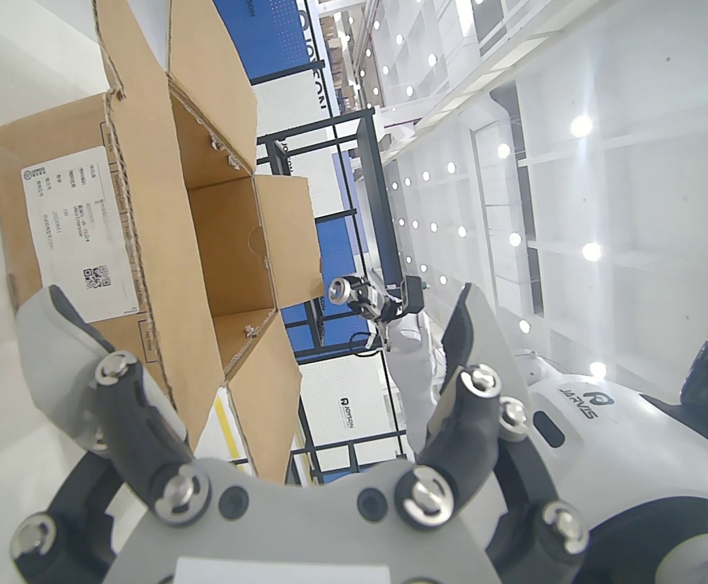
The estimated depth of the point at 630,217 from the camera is 4.10 metres.
The range from the camera to the point at 355,34 is 5.79 metres.
Looking at the point at 23,209 and the point at 584,30, the one further back is the point at 584,30.
Measured in 3D, the distance from the point at 355,34 to the point at 584,30 is 3.78 metres.
